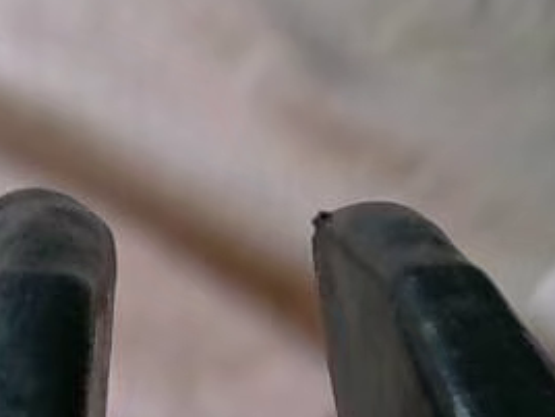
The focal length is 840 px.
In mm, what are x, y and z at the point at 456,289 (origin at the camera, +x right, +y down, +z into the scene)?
(15, 7, 72)

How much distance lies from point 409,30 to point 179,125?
0.078 meters

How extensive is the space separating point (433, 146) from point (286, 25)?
0.191ft

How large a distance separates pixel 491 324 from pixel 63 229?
0.140ft

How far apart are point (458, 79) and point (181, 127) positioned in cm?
8.0

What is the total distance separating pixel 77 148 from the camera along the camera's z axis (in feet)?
0.722

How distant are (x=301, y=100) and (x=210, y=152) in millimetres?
31

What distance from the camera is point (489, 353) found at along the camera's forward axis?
6.5 centimetres

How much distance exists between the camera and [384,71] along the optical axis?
0.792 feet

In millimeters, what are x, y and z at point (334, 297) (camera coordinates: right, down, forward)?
(7, 10, 98)

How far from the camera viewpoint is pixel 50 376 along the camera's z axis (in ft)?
0.199

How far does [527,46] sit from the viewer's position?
251 mm

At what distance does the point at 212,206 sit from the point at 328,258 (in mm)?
108

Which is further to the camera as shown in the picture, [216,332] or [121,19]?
[121,19]

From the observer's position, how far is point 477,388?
6.2cm

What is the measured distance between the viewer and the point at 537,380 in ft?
0.208

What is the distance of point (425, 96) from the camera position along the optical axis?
23.7cm

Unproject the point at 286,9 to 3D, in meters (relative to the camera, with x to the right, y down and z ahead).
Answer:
(0.002, -0.059, 0.253)

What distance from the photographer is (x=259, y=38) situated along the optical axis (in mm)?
245
